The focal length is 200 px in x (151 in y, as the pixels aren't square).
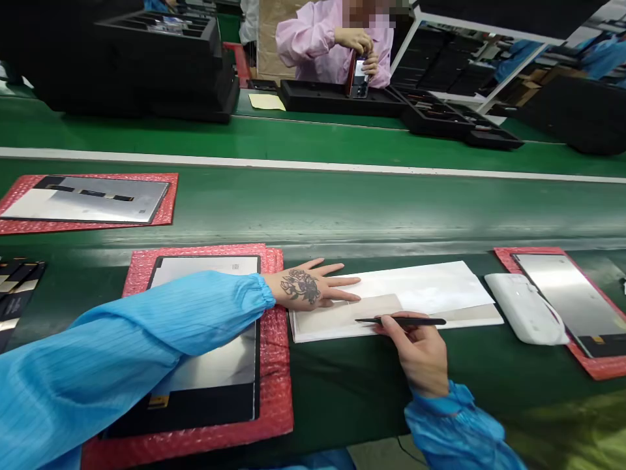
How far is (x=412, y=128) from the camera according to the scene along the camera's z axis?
0.80m

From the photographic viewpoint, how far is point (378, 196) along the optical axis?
1.737 feet

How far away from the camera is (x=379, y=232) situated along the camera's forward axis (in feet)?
1.52

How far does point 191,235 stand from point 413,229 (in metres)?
0.48

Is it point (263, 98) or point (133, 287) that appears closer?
point (133, 287)

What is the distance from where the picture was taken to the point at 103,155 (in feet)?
1.40

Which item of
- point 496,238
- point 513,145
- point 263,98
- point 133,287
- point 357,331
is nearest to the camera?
point 133,287

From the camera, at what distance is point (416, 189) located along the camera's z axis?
22.98 inches

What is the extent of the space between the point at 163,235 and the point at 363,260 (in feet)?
1.25

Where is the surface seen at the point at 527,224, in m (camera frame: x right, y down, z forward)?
(0.577, -0.038, 0.616)

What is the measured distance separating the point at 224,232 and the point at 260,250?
0.366ft

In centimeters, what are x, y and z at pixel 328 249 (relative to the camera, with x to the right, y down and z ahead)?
(2.8, 3.6, 39.8)

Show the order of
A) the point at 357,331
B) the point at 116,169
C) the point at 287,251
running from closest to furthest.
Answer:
the point at 357,331 < the point at 287,251 < the point at 116,169

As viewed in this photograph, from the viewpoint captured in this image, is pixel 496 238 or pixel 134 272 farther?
pixel 496 238

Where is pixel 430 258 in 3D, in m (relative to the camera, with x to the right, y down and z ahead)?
(0.235, 0.062, 0.439)

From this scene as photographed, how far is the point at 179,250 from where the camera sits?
0.29m

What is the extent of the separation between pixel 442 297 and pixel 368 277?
0.442 feet

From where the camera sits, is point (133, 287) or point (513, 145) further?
point (513, 145)

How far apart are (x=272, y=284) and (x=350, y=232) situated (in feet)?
0.83

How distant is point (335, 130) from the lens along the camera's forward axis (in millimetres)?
692

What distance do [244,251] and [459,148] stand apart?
0.94 m

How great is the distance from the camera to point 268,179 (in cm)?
49.0

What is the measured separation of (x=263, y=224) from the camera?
41.1 centimetres
